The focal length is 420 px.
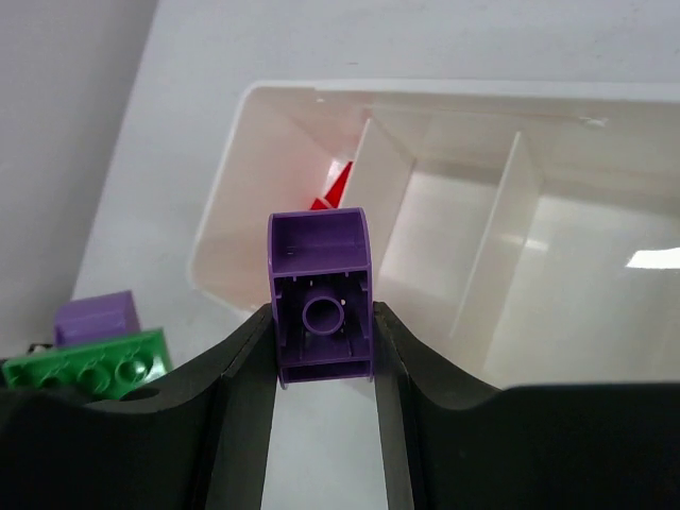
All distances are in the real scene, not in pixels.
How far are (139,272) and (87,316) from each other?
0.327 m

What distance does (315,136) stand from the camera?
31.3cm

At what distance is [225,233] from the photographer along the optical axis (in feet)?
0.943

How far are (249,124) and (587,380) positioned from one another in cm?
25.0

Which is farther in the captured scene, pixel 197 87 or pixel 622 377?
pixel 197 87

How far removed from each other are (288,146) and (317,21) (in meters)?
0.157

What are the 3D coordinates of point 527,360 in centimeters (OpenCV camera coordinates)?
(10.2, 5.7, 23.0)

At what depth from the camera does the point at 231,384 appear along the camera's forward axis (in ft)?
0.262

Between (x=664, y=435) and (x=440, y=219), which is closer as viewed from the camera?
(x=664, y=435)

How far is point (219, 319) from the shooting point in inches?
15.46

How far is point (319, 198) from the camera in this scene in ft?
1.105

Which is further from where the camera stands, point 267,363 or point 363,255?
point 363,255

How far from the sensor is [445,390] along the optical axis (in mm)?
73

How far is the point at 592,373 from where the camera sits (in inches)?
8.31

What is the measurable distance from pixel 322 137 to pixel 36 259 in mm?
544

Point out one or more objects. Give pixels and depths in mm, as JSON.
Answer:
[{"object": "purple brick", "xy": [319, 292], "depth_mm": 136}]

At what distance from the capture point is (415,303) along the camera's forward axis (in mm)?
274

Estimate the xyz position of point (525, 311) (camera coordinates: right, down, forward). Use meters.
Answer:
(0.103, 0.030, 0.235)
